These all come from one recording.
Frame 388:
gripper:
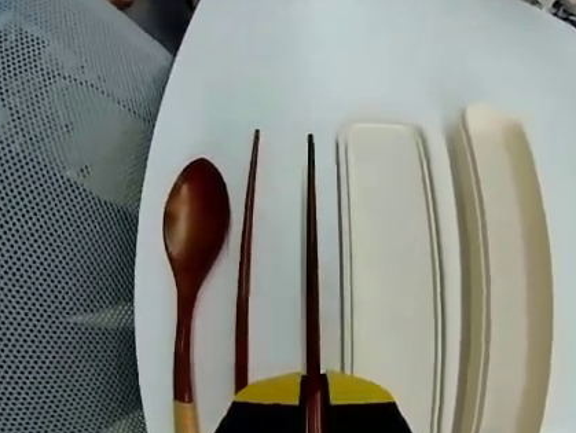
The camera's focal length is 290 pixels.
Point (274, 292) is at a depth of 14.8 cm.
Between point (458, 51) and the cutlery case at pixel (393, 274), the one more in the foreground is the cutlery case at pixel (393, 274).
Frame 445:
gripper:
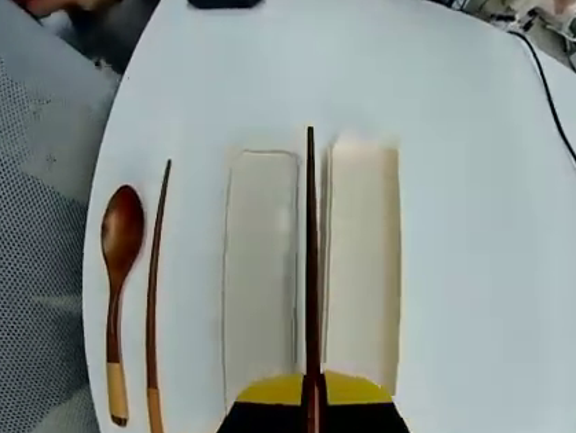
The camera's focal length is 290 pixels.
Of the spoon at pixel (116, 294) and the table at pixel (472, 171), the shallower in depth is the spoon.
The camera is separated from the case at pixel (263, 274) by 20.1 cm.
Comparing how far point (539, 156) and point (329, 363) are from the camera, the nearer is point (329, 363).
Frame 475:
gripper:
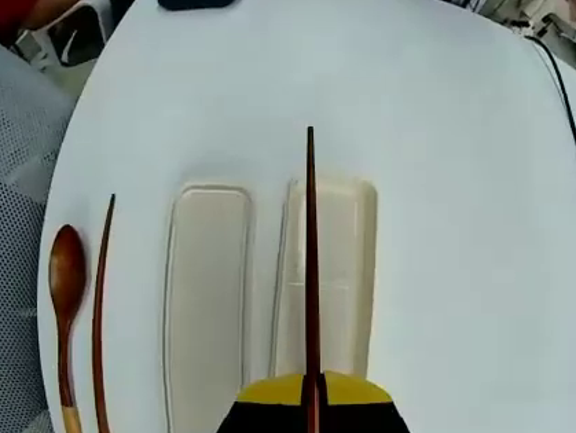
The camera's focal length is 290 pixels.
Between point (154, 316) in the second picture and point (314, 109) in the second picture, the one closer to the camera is point (154, 316) in the second picture.
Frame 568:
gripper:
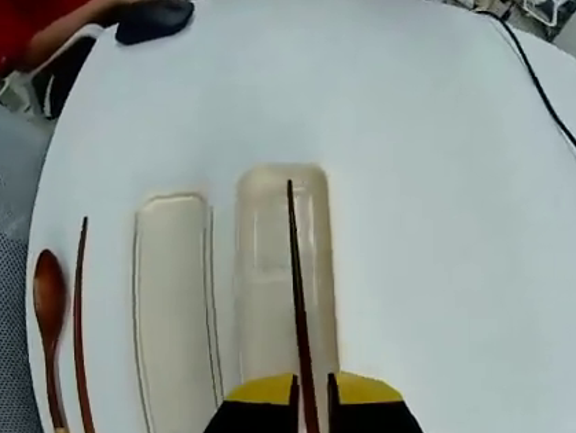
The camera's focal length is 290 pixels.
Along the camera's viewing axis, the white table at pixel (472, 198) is 18.7 cm out.
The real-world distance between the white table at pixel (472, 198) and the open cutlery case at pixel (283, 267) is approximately 14.8 cm.
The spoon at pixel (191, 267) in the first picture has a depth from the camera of 14.8 cm.
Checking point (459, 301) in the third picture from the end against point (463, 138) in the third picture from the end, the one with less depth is point (459, 301) in the third picture from the end.
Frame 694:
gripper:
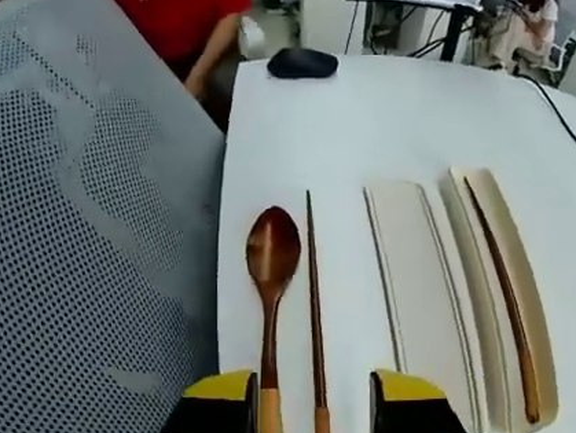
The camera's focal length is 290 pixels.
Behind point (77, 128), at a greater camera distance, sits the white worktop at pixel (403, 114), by 18.2 cm.
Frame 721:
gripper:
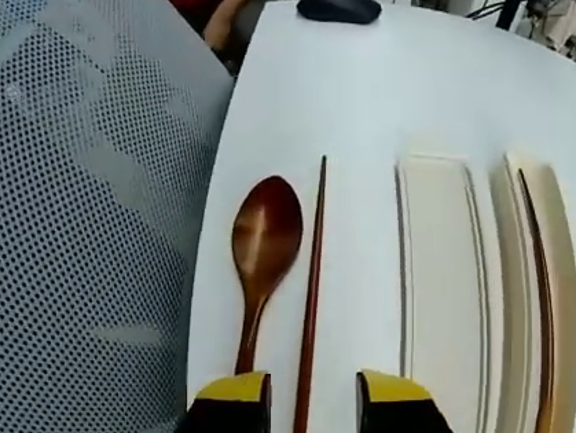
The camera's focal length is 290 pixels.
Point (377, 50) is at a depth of 25.5 cm.
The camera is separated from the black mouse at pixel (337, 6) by 27.3 cm.
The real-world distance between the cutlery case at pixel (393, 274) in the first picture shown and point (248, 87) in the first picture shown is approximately 15.8 cm.
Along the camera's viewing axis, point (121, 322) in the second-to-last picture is 14.5 cm out.
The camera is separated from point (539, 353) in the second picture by 18.7 cm.
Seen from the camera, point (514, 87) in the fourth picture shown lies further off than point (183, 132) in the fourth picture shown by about 3.3 cm.
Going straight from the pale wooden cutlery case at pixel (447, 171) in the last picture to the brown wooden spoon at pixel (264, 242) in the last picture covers 13.6 cm.
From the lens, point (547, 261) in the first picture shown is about 11.7 cm away.
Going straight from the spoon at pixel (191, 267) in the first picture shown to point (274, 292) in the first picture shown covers 4.6 cm.
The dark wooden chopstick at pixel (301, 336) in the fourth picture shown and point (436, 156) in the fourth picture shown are 16.3 cm apart.
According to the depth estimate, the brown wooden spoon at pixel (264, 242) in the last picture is 16.0 cm from the camera.
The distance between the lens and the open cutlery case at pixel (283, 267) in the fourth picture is 16.8 cm.
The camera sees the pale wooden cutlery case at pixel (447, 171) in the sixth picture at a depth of 18.3 cm.
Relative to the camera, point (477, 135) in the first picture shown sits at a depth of 16.2 cm.
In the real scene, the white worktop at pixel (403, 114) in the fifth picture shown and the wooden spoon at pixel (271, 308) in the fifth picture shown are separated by 27.4 cm, point to point.
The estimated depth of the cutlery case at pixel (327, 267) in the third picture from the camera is 16.8 cm.
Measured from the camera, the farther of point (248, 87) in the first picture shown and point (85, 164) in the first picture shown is point (248, 87) in the first picture shown.
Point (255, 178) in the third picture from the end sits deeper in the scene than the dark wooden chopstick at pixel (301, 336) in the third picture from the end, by 4.1 cm.
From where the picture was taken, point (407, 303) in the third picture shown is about 16.9 cm away.
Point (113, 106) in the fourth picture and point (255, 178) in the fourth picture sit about 16.8 cm from each other.
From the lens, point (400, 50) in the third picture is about 23.1 cm away.
